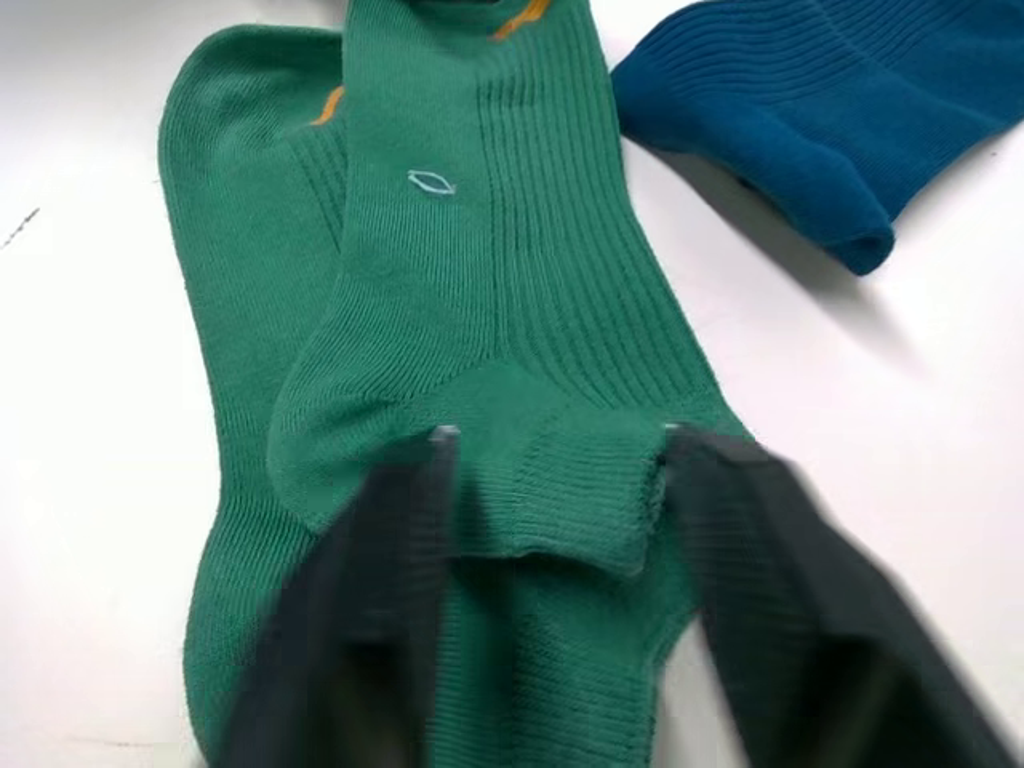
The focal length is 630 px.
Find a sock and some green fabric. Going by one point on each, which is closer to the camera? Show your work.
Sock: at (837, 104), depth ≈ 18.2 cm
Green fabric: at (503, 308), depth ≈ 13.9 cm
Depths: 13.9 < 18.2
Answer: green fabric
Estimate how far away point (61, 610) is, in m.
0.120
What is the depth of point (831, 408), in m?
0.144
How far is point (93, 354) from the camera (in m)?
0.148
